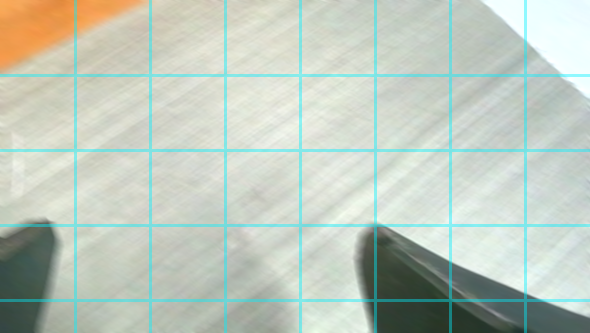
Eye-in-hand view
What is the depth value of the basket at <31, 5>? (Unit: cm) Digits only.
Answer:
20.9
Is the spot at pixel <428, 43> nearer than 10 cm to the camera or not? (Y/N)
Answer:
N
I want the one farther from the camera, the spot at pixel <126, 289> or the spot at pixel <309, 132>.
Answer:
spot at pixel <309, 132>
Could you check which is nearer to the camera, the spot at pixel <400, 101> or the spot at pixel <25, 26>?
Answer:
spot at pixel <25, 26>
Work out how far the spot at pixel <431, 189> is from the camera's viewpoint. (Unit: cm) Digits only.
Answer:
24.6
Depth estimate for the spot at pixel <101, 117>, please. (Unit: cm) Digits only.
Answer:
23.1
